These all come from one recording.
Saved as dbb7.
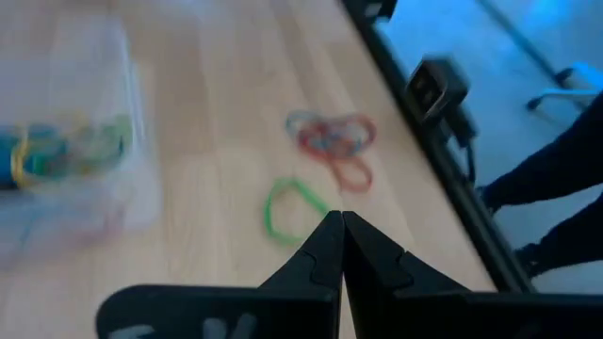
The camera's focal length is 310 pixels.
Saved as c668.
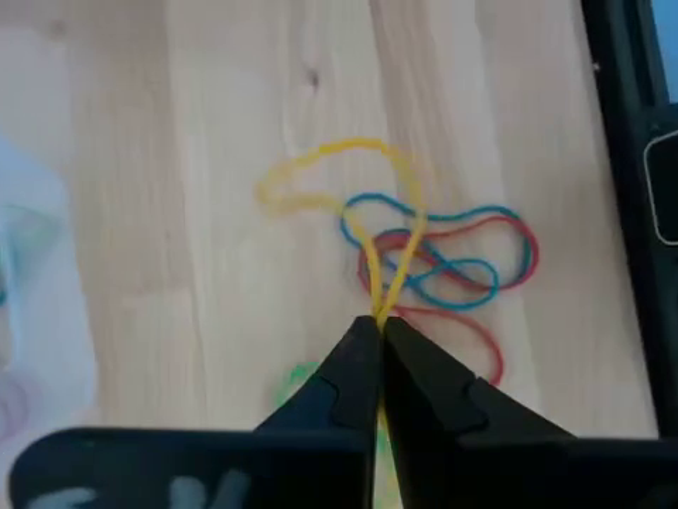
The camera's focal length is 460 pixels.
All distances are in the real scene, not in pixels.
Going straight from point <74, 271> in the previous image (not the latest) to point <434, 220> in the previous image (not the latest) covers 268 millimeters.
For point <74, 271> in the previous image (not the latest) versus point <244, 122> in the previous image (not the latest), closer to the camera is point <74, 271> in the previous image (not the latest).
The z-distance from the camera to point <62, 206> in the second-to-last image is 221 millimeters.
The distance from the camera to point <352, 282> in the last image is 196 millimeters.
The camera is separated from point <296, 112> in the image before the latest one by 297 millimeters.
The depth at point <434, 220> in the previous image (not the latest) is 253 millimeters.
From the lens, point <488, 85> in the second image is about 205 millimeters away.
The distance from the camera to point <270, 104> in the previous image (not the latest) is 297 millimeters.
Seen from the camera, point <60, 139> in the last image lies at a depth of 200 millimeters.
